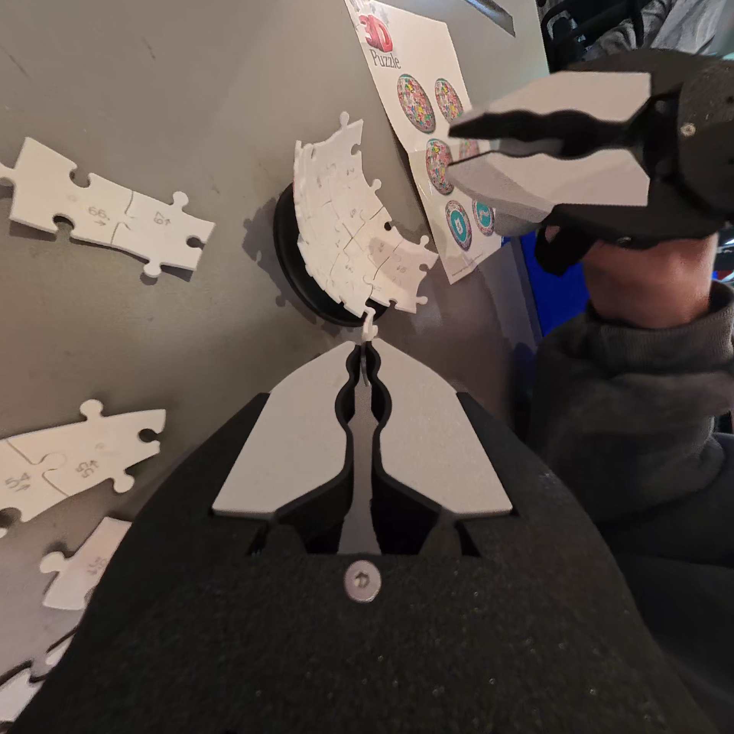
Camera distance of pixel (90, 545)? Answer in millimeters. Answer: 105mm
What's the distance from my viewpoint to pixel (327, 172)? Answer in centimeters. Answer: 15.7cm
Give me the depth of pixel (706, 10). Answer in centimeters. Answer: 122.6cm
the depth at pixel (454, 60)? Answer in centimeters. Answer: 29.8cm
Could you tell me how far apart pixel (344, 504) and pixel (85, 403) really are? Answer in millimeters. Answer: 98mm
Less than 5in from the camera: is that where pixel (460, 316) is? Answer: nope
